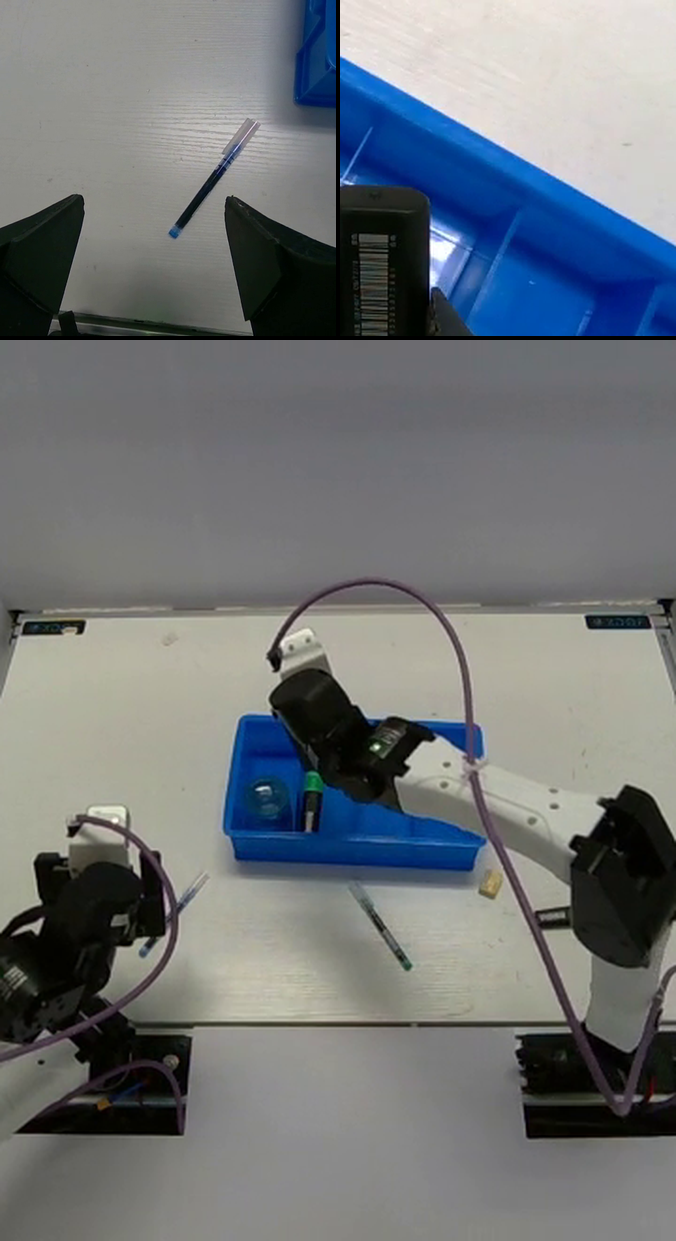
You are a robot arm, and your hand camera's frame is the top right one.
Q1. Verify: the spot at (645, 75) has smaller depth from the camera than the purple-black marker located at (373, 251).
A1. no

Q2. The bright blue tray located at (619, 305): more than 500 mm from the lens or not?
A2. no

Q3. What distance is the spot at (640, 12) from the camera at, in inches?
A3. The range from the camera to the spot at (640, 12) is 15.9 in.

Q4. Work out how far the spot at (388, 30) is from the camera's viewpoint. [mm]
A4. The distance from the camera to the spot at (388, 30) is 342 mm.

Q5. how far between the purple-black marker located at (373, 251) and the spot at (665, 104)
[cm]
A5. Straight-line distance, the purple-black marker located at (373, 251) to the spot at (665, 104): 30.3 cm.

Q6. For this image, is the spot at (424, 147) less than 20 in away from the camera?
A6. yes

